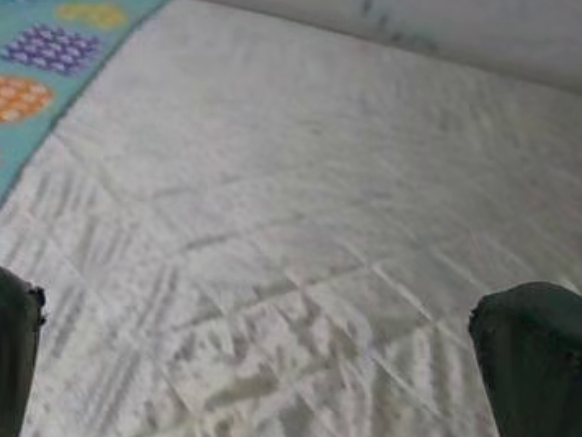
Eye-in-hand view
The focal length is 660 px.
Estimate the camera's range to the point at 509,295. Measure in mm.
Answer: ~100 millimetres.
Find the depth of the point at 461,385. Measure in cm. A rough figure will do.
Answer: ~62 centimetres.
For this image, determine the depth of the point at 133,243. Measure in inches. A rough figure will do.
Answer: ~27 inches.
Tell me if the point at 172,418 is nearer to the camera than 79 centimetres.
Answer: Yep.
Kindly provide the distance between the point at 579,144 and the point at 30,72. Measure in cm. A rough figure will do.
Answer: ~86 centimetres.
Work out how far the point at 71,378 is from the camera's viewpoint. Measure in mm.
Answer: ~518 millimetres.
